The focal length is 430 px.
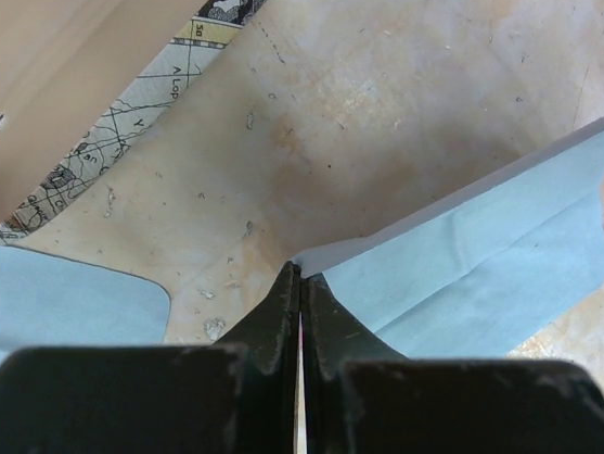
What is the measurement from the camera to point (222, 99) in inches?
6.39

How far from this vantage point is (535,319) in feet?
0.65

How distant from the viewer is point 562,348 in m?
0.21

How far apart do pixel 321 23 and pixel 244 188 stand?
0.07 metres

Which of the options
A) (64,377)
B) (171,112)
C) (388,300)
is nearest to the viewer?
(64,377)

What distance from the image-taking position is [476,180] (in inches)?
7.28

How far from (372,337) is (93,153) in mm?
83

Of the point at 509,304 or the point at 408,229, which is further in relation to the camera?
the point at 509,304

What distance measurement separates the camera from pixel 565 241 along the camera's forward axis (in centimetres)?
19.7

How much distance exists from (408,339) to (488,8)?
14.7 centimetres

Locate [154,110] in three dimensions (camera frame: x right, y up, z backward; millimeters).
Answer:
(-40, 31, -113)

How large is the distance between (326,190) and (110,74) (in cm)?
9.3

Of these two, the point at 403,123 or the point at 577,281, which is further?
the point at 577,281

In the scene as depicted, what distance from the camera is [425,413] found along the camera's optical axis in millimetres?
31

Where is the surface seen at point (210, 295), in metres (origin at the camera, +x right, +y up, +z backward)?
(-0.037, -0.028, -0.172)

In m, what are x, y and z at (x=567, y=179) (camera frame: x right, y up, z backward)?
(0.118, 0.021, -0.187)

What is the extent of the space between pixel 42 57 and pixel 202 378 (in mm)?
162

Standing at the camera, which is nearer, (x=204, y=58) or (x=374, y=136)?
(x=204, y=58)

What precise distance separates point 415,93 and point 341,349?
13.1 centimetres

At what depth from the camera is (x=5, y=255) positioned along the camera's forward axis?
15.6 cm

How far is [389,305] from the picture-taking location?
0.610 feet

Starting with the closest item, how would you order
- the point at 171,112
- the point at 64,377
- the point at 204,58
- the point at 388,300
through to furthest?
the point at 64,377 → the point at 204,58 → the point at 171,112 → the point at 388,300

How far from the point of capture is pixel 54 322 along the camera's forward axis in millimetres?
163
